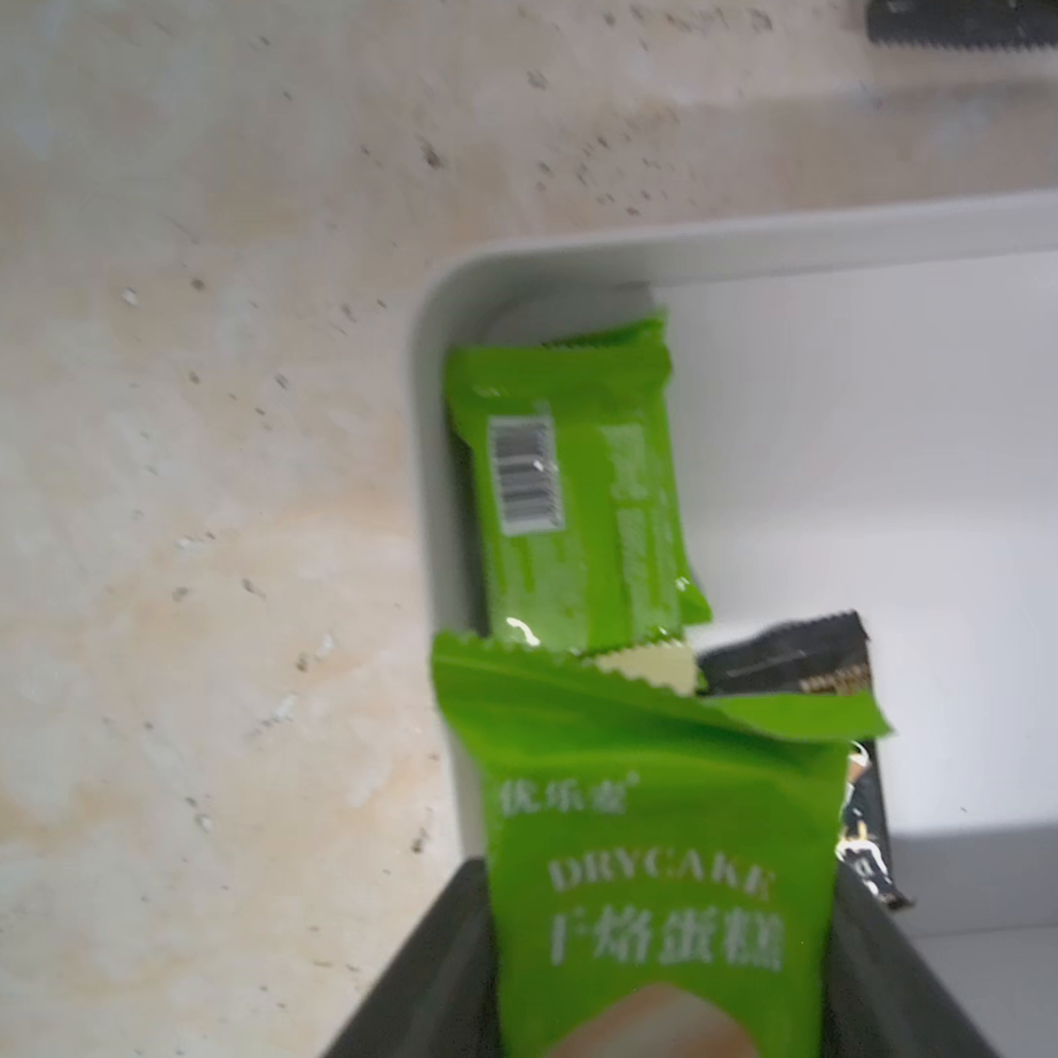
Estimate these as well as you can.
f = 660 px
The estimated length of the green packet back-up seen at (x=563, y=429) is 66 mm.
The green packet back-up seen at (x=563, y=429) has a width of 46 mm.
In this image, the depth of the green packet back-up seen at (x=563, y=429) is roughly 148 mm.
